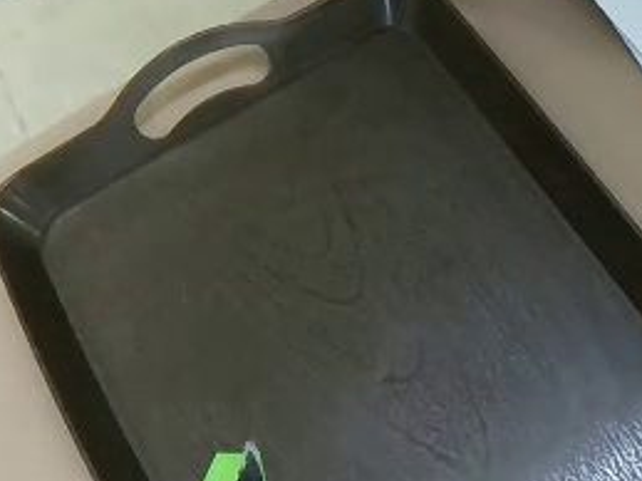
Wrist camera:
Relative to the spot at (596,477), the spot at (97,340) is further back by 6.5 centimeters.
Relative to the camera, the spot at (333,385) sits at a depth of 44.3 centimeters.
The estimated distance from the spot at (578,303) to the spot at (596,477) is 8.8 centimeters.
